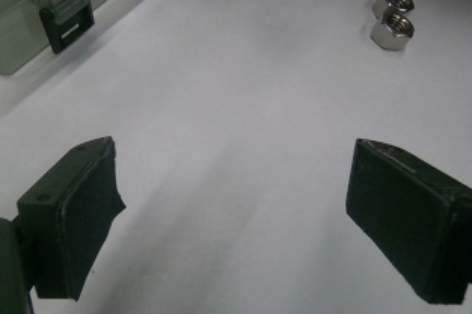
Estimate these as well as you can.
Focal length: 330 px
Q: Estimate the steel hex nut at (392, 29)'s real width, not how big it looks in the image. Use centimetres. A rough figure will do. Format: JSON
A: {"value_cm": 2}
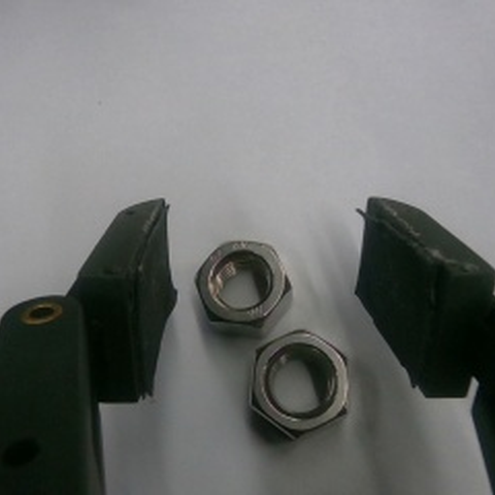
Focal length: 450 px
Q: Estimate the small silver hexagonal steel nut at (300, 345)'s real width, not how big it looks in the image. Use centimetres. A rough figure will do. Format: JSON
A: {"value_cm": 2}
